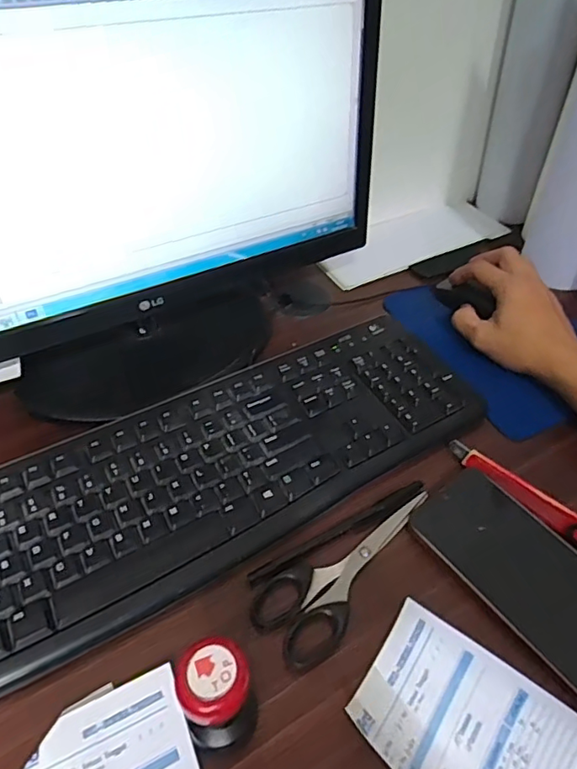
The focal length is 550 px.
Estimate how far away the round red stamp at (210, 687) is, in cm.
28.5
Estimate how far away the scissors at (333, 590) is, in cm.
37.2
